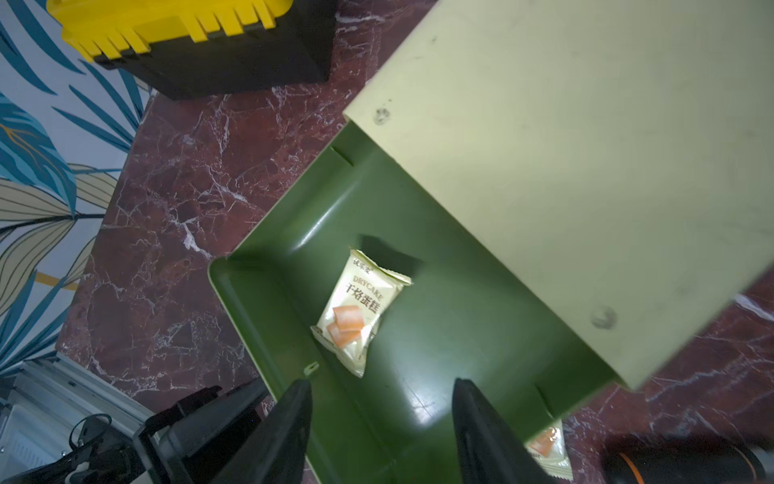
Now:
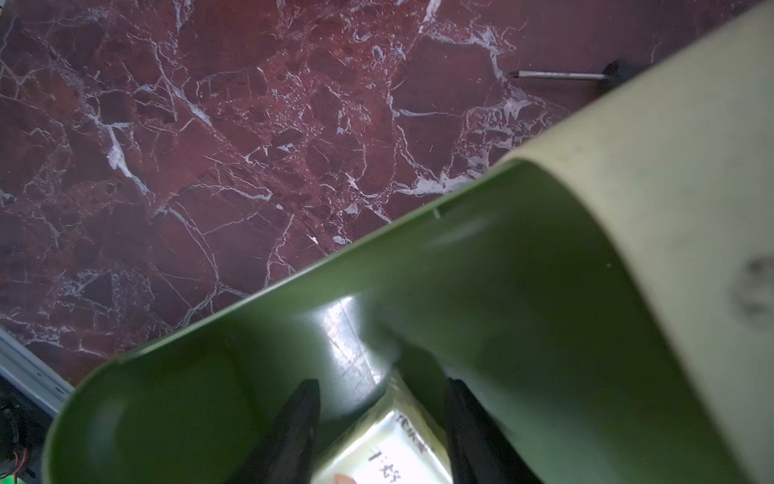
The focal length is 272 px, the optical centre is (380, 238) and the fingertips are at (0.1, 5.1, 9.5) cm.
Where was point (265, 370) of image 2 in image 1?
[292, 279]
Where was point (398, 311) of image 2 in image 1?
[351, 223]
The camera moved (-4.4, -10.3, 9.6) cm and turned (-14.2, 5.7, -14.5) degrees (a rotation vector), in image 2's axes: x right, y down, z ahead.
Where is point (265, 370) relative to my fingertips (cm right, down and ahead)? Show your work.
Match in image 1: (292, 279)
Lens distortion: small
Corrected for the turn = (292, 279) rotated by (14.2, -5.7, 14.5) degrees = (262, 184)
Disparity in y = 184 - 370 = -186 px
Pixels from centre = 184 - 238 = -54 px
Depth = (focal length * move down - pixels from centre * move ahead) / disparity = (272 * (-10.3) - (-54) * 9.6) / (-186) = (-2801.6 - (-518.4)) / (-186) = -2283.2 / (-186) = 12.3 cm
Right of the camera: about -5.2 cm
Down from the camera: about 5.6 cm
From the fingertips = (right, down, depth) - fingertips = (-5.2, 5.6, 12.3) - (0.1, 5.1, 9.5) = (-5.3, 0.5, 2.8) cm
Is that point where the fingertips would close? no
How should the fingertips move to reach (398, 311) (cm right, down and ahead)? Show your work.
Match in image 1: (351, 223)
Lens distortion: small
Corrected for the turn = (351, 223) rotated by (14.2, -5.7, 14.5) degrees = (335, 142)
Disparity in y = 142 - 311 = -169 px
Pixels from centre = 142 - 238 = -96 px
Depth = (focal length * move down - pixels from centre * move ahead) / disparity = (272 * (-10.3) - (-96) * 9.6) / (-169) = (-2801.6 - (-921.6)) / (-169) = -1880 / (-169) = 11.1 cm
Right of the camera: about 0.7 cm
Down from the camera: about 2.8 cm
From the fingertips = (right, down, depth) - fingertips = (0.7, 2.8, 11.1) - (0.1, 5.1, 9.5) = (0.6, -2.3, 1.6) cm
Is that point where the fingertips would close? no
